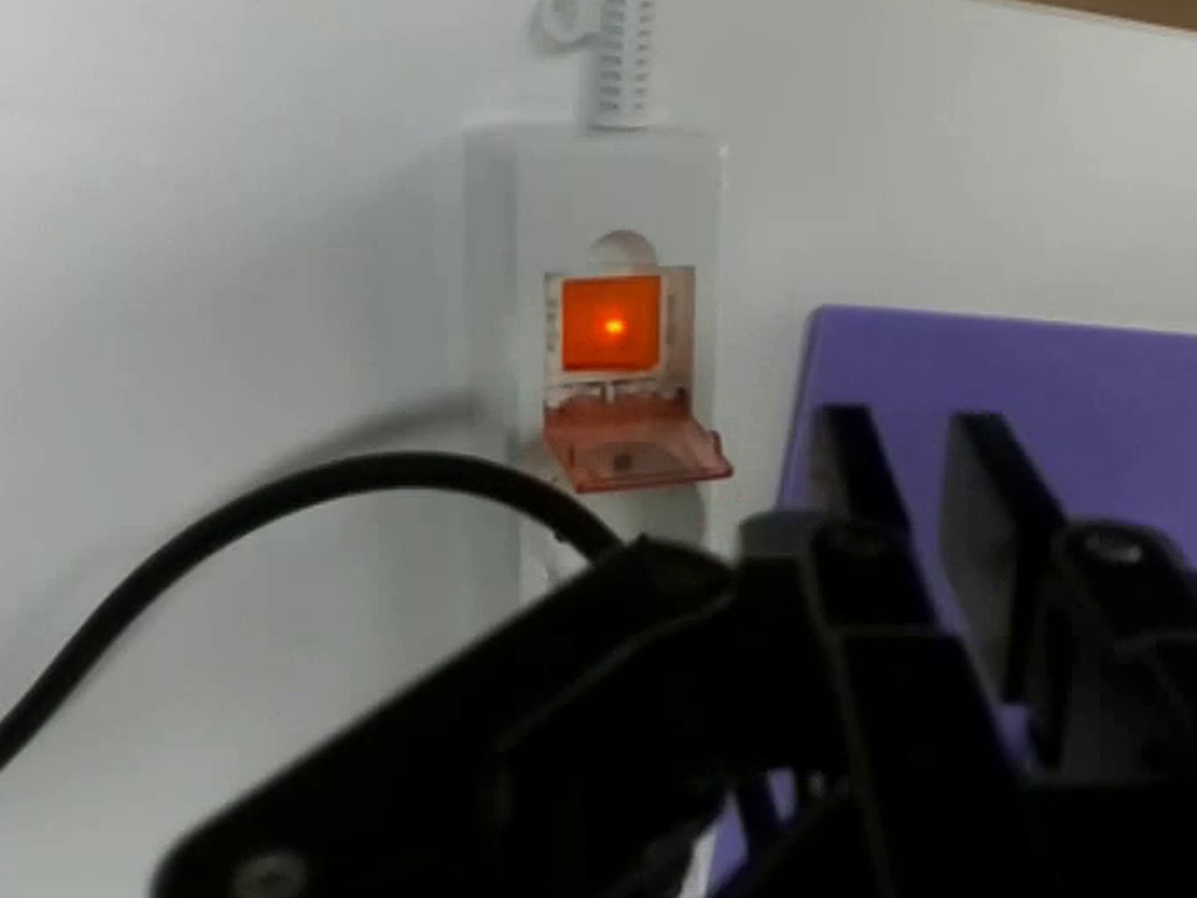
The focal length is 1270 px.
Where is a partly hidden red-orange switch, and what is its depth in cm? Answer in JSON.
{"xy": [609, 304], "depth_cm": 26.6}
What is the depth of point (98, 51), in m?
0.251
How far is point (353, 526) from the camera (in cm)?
29.6
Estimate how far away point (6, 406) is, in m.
0.263
